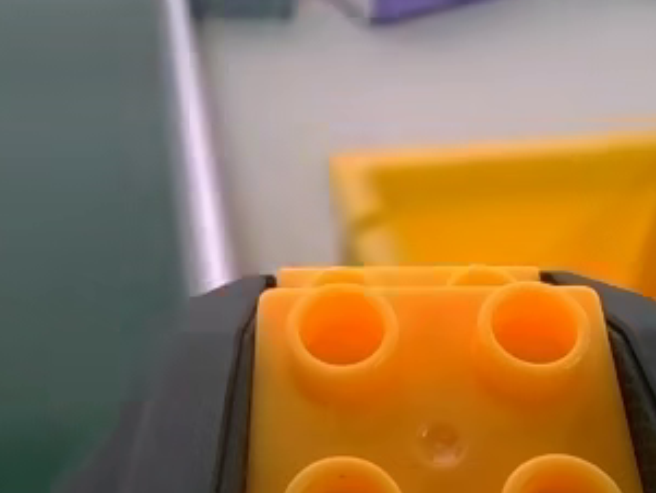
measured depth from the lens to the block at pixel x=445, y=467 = 7.2 centimeters
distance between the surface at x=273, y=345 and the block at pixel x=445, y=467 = 1.9 centimeters
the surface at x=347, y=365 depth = 7.6 centimeters
